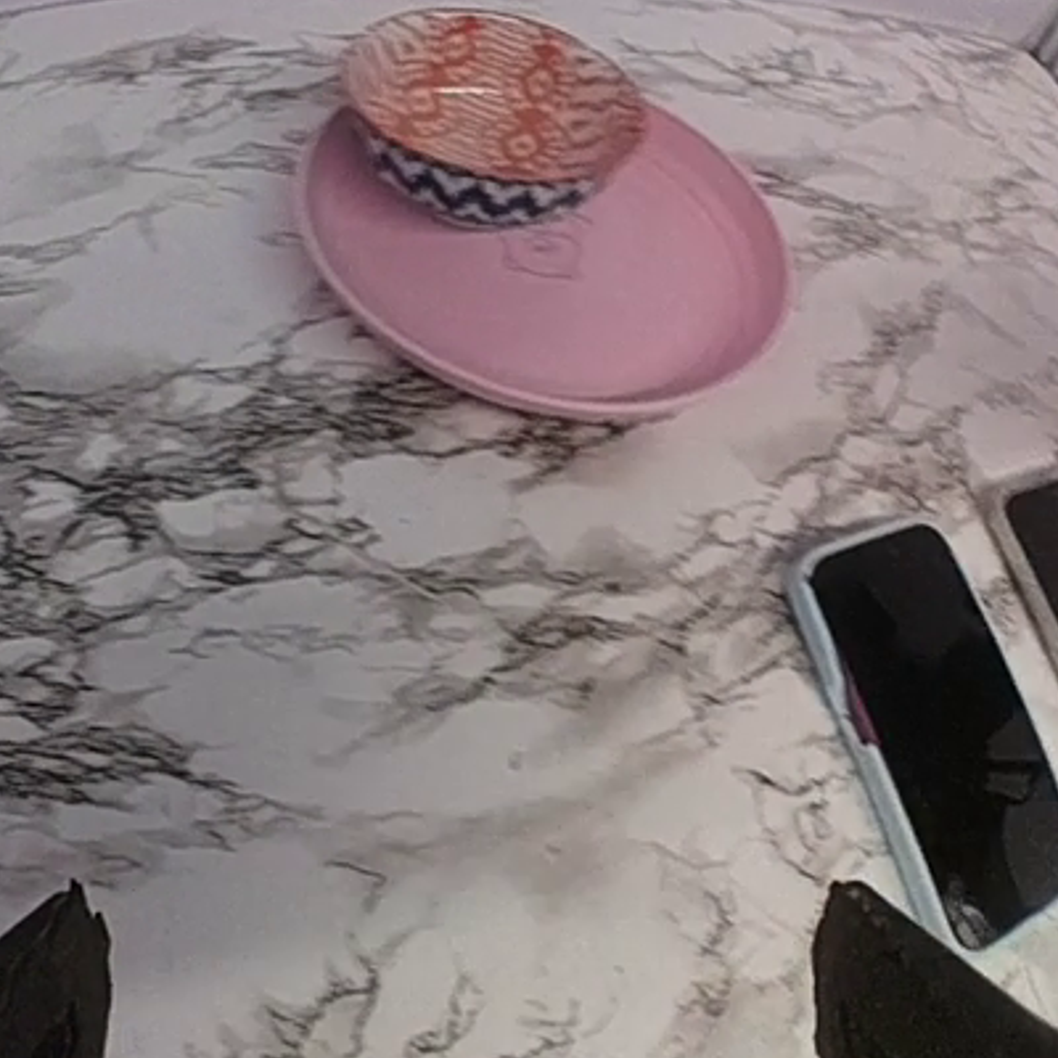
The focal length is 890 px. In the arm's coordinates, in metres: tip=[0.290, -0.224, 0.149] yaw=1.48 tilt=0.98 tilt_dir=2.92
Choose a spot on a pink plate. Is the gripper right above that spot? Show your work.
Pink plate: pixel (612, 310)
Spot straight below the gripper: (361, 960)
Offset right in the image ~ 0.089 m
Offset up in the image ~ 0.230 m
Image right, in the arm's axes = (cos(yaw), sin(yaw)) = (cos(1.48), sin(1.48)) = (0.091, 0.996)
Image up, in the arm's axes = (-sin(yaw), cos(yaw)) = (-0.996, 0.091)
Move = offset right * image right + offset up * image up = 0.089 * (0.091, 0.996) + 0.230 * (-0.996, 0.091) = (-0.221, 0.110) m
Goal = tip + move = (0.290, -0.224) + (-0.221, 0.110) = (0.069, -0.114) m
Distance to move = sqrt((-0.221)**2 + 0.110**2) = 0.247 m
Lined up (within 0.02 m)? 0.247 >= 0.02, so no
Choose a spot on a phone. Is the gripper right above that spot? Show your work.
Phone: pixel (929, 712)
Spot straight below the gripper: (361, 960)
Offset right in the image ~ 0.184 m
Offset up in the image ~ 0.067 m
Image right, in the arm's axes = (cos(yaw), sin(yaw)) = (cos(1.48), sin(1.48)) = (0.091, 0.996)
Image up, in the arm's axes = (-sin(yaw), cos(yaw)) = (-0.996, 0.091)
Move = offset right * image right + offset up * image up = 0.184 * (0.091, 0.996) + 0.067 * (-0.996, 0.091) = (-0.050, 0.189) m
Goal = tip + move = (0.290, -0.224) + (-0.050, 0.189) = (0.240, -0.035) m
Distance to move = sqrt((-0.050)**2 + 0.189**2) = 0.196 m
Lined up (within 0.02 m)? 0.196 >= 0.02, so no
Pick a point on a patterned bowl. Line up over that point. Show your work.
Patterned bowl: pixel (490, 112)
Spot straight below the gripper: (361, 960)
Offset right in the image ~ 0.041 m
Offset up in the image ~ 0.324 m
Image right, in the arm's axes = (cos(yaw), sin(yaw)) = (cos(1.48), sin(1.48)) = (0.091, 0.996)
Image up, in the arm's axes = (-sin(yaw), cos(yaw)) = (-0.996, 0.091)
Move = offset right * image right + offset up * image up = 0.041 * (0.091, 0.996) + 0.324 * (-0.996, 0.091) = (-0.319, 0.070) m
Goal = tip + move = (0.290, -0.224) + (-0.319, 0.070) = (-0.029, -0.154) m
Distance to move = sqrt((-0.319)**2 + 0.070**2) = 0.327 m
Lined up before the move (within 0.02 m)? 0.327 >= 0.02, so no
